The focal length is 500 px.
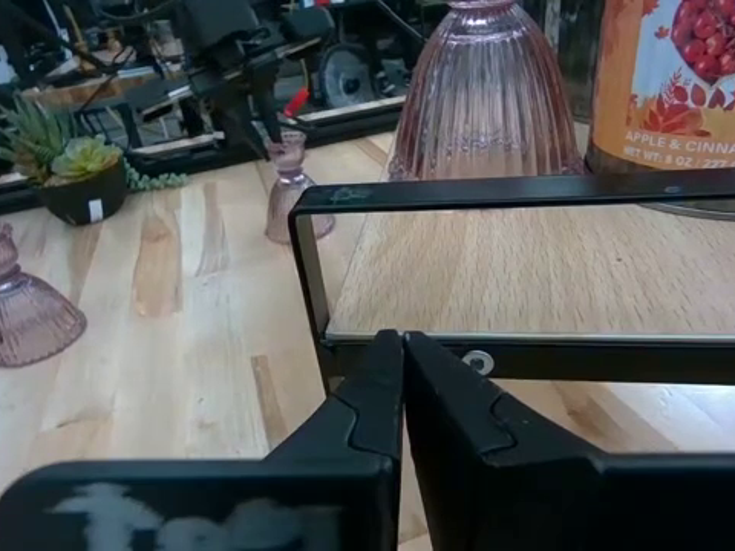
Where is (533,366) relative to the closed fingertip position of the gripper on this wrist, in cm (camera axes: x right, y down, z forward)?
(2.8, 0.3, 0.4)

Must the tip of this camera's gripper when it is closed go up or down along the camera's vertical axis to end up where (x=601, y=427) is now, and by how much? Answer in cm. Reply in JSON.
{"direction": "down", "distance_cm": 6.1}

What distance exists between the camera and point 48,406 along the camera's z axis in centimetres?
31.7

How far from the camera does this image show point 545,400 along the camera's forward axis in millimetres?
278

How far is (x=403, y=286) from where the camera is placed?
126 millimetres

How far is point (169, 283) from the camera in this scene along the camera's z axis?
433 millimetres

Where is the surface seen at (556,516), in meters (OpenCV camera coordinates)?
(0.017, 0.021, 0.044)

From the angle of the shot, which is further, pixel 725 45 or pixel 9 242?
pixel 9 242

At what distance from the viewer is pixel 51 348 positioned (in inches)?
14.25

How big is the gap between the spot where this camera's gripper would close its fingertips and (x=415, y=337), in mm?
8

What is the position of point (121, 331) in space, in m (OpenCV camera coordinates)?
(-0.190, 0.043, 0.380)

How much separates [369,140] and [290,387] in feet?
1.633

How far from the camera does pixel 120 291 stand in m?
0.433

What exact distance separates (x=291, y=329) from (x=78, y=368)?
0.153 meters

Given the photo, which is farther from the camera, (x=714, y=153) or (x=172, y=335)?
(x=172, y=335)

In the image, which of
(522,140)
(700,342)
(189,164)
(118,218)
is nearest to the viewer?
(700,342)

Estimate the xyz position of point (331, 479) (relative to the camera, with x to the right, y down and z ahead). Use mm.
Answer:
(-3, 14, 35)

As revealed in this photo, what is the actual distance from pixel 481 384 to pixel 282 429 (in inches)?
8.80

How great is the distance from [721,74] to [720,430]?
0.652 feet

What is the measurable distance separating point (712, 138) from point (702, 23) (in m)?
0.029

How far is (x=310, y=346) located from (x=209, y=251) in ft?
0.626

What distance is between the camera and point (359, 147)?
69.7cm

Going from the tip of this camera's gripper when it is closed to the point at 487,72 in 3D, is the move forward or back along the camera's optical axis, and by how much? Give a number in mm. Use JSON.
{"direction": "forward", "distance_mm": 48}

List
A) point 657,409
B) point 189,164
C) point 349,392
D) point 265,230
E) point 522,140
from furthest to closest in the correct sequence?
point 189,164 → point 265,230 → point 657,409 → point 522,140 → point 349,392

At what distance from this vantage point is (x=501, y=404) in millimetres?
73

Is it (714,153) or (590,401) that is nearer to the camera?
(714,153)

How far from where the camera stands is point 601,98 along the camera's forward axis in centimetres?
15.7
